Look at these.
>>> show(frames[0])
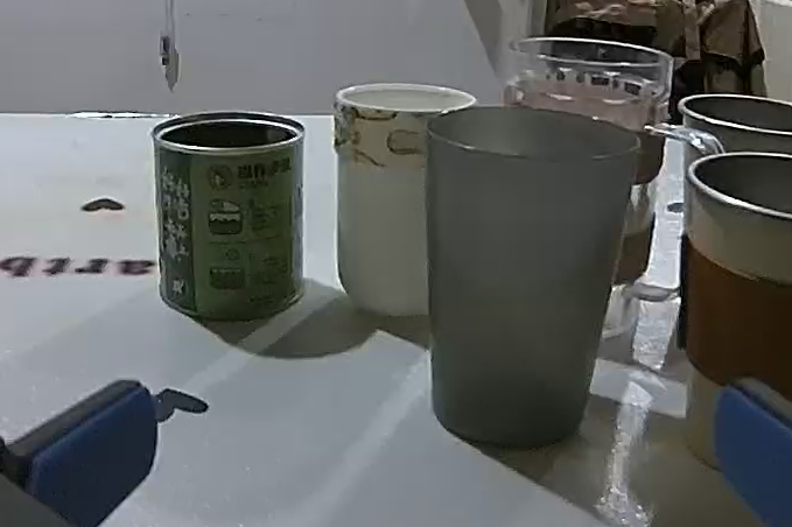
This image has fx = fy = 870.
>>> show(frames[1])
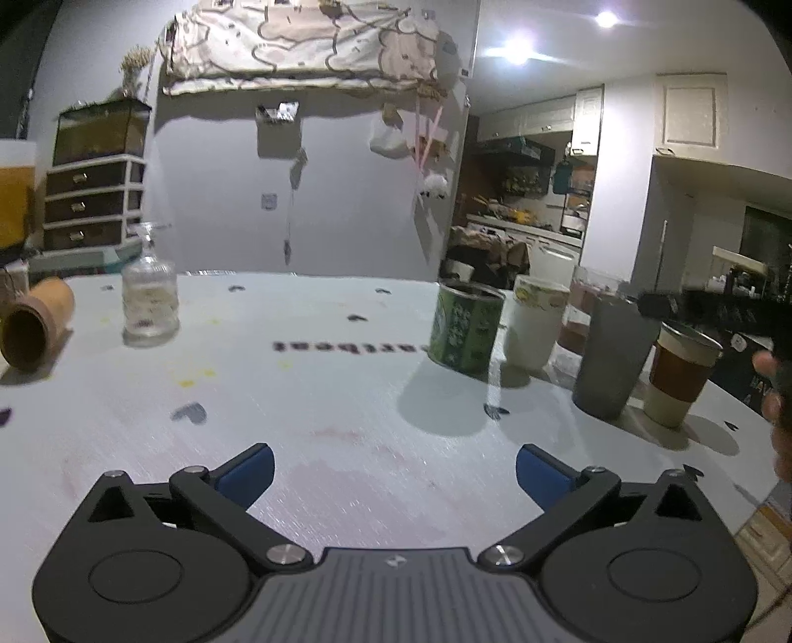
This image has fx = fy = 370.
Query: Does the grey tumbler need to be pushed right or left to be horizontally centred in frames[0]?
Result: Left.
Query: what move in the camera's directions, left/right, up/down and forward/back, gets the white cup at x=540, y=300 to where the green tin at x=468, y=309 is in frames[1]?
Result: 8 cm left, 1 cm down and 1 cm back.
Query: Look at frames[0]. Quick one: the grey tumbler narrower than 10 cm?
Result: Yes.
